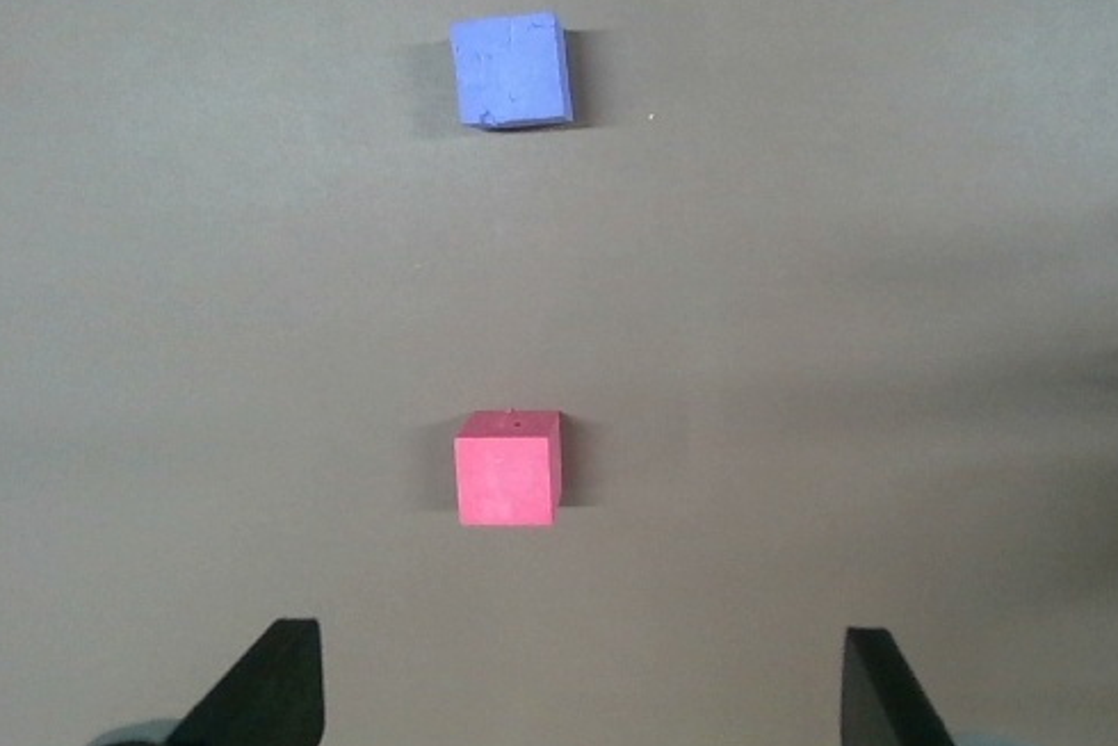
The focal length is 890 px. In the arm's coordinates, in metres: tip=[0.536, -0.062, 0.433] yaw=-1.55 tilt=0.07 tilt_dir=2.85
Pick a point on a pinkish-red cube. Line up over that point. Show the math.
Pinkish-red cube: at (507, 448)
Spot straight below the gripper: (637, 338)
Offset right in the image ~ -0.080 m
Offset up in the image ~ -0.059 m
Image right, in the arm's axes = (cos(yaw), sin(yaw)) = (cos(-1.55), sin(-1.55)) = (0.021, -1.000)
Image up, in the arm's axes = (-sin(yaw), cos(yaw)) = (1.000, 0.021)
Move = offset right * image right + offset up * image up = -0.080 * (0.021, -1.000) + (-0.059) * (1.000, 0.021) = (-0.061, 0.079) m
Goal = tip + move = (0.536, -0.062) + (-0.061, 0.079) = (0.475, 0.017) m
Distance to move = sqrt((-0.061)**2 + 0.079**2) = 0.100 m
Lined up before moving (within 0.02 m)? 0.100 >= 0.02, so no
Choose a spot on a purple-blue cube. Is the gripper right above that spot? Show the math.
Purple-blue cube: at (512, 80)
Spot straight below the gripper: (637, 338)
Offset right in the image ~ -0.067 m
Offset up in the image ~ 0.160 m
Image right, in the arm's axes = (cos(yaw), sin(yaw)) = (cos(-1.55), sin(-1.55)) = (0.021, -1.000)
Image up, in the arm's axes = (-sin(yaw), cos(yaw)) = (1.000, 0.021)
Move = offset right * image right + offset up * image up = -0.067 * (0.021, -1.000) + 0.160 * (1.000, 0.021) = (0.159, 0.070) m
Goal = tip + move = (0.536, -0.062) + (0.159, 0.070) = (0.695, 0.008) m
Distance to move = sqrt(0.159**2 + 0.070**2) = 0.174 m
Lined up (within 0.02 m)? 0.174 >= 0.02, so no
